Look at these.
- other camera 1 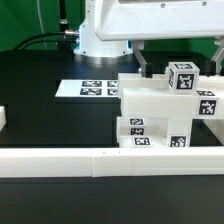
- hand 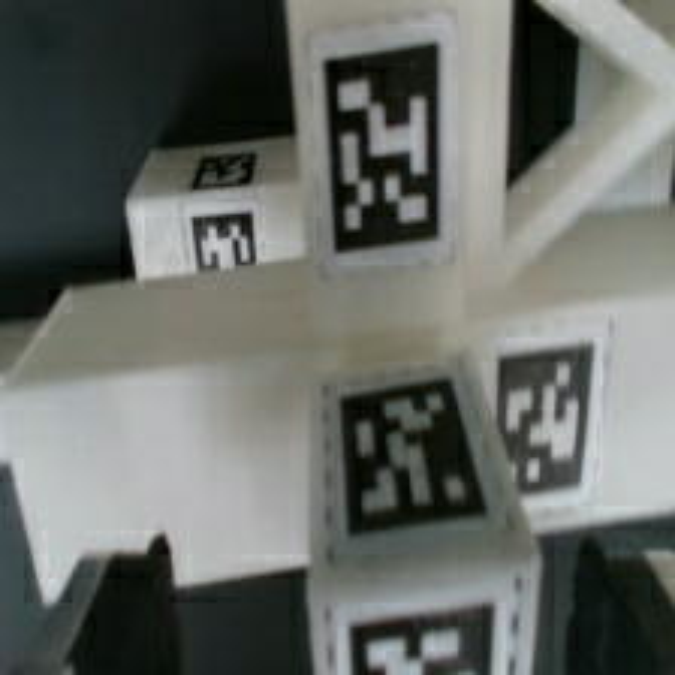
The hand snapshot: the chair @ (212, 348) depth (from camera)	92 mm
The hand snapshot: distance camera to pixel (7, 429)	90 mm
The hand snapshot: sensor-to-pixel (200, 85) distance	171 mm
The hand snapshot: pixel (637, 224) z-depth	114 mm
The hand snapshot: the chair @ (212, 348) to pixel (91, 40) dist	112 mm
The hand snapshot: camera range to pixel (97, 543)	96 mm
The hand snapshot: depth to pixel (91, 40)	165 mm
